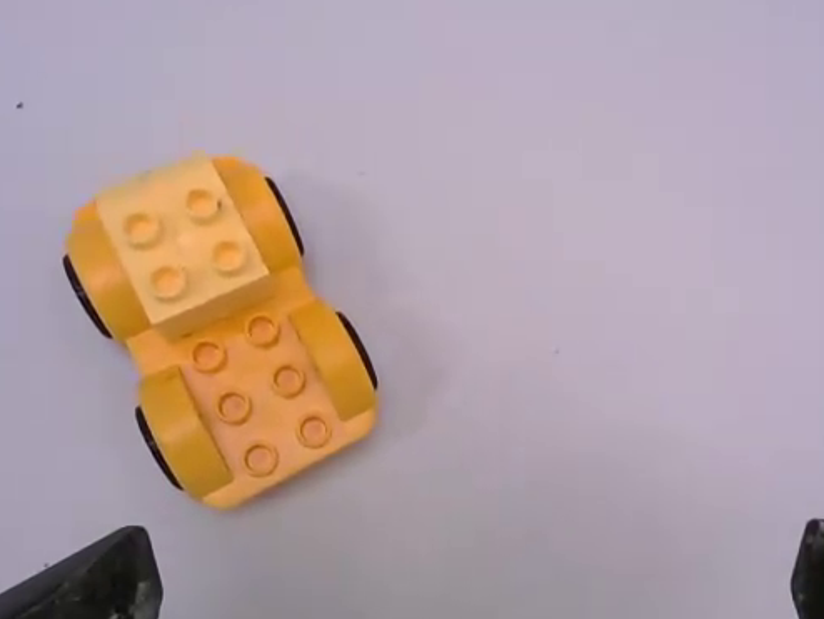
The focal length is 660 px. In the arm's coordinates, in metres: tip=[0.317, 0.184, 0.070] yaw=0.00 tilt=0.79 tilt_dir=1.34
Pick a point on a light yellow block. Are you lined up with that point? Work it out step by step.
Light yellow block: at (189, 254)
Going straight down, the gripper lands at: (400, 547)
Gap right in the picture ≈ -0.061 m
Gap up in the picture ≈ 0.073 m
Picture right, in the arm's axes = (cos(yaw), sin(yaw)) = (cos(0.00), sin(0.00)) = (1.000, 0.000)
Picture up, in the arm's axes = (-sin(yaw), cos(yaw)) = (0.000, 1.000)
Move = gap right × picture right + gap up × picture up = -0.061 × (1.000, 0.000) + 0.073 × (0.000, 1.000) = (-0.061, 0.073) m
Target = tip + move = (0.317, 0.184) + (-0.061, 0.073) = (0.256, 0.257) m
Distance to move = √((-0.061)² + 0.073²) = 0.095 m
Lined up (within 0.02 m)? 0.095 ≥ 0.02, so no
